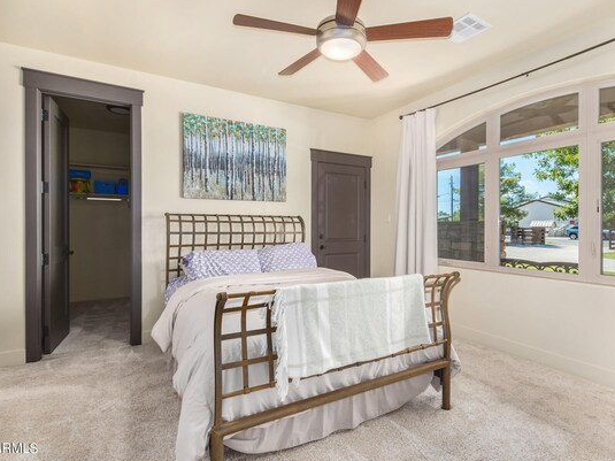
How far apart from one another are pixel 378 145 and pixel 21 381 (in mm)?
4737

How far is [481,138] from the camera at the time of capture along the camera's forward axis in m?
3.76

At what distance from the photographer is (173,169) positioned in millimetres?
3909

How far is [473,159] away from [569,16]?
60.2 inches

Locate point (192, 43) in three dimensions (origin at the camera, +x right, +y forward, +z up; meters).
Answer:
(-1.02, 3.11, 1.67)

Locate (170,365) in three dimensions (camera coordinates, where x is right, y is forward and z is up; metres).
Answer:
(-1.07, 2.81, -1.06)

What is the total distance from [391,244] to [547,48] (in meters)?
2.83

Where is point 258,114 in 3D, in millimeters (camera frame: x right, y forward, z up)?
(-612, 4363, 1463)

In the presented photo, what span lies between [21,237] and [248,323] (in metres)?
2.70

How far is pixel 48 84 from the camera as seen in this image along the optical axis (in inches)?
131

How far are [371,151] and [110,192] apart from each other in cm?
417

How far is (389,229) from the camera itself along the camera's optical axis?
495 centimetres

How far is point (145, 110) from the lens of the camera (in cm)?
377

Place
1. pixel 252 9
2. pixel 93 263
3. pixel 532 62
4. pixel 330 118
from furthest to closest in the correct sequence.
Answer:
pixel 93 263 > pixel 330 118 > pixel 532 62 > pixel 252 9

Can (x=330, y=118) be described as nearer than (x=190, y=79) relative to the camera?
No

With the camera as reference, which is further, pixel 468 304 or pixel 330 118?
pixel 330 118

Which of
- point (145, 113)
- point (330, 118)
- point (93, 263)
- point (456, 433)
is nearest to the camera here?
point (456, 433)

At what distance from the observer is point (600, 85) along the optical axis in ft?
8.92

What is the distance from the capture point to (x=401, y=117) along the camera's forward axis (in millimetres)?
4466

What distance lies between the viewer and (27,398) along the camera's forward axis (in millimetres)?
2603

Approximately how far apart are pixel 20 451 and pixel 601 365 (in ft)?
13.1

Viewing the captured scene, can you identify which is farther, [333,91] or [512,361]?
[333,91]

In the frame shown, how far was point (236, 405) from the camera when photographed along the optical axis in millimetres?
1723
